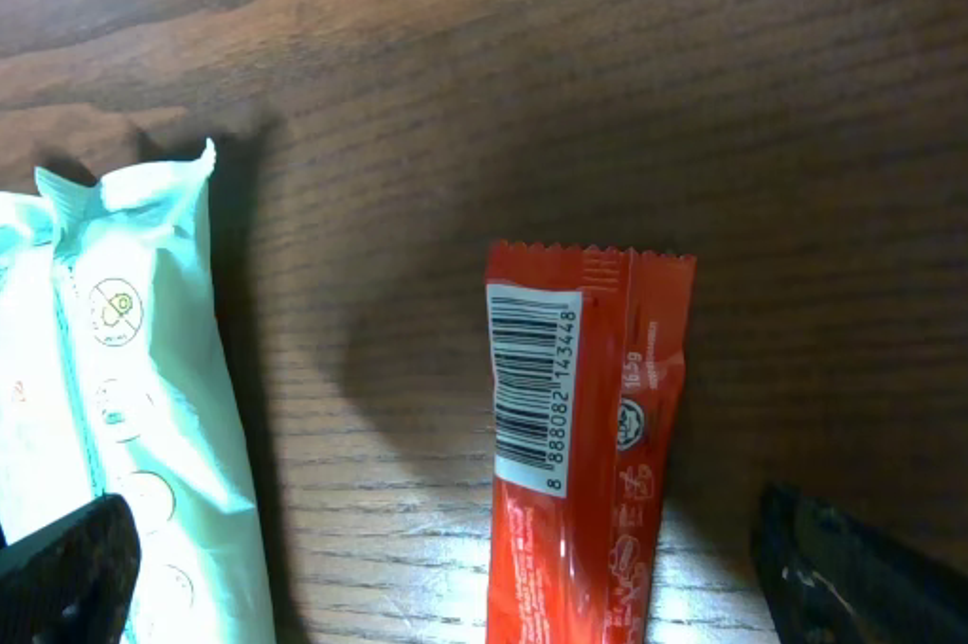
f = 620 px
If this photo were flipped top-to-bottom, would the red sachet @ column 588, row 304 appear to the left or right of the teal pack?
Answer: right
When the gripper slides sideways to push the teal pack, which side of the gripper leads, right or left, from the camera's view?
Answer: left
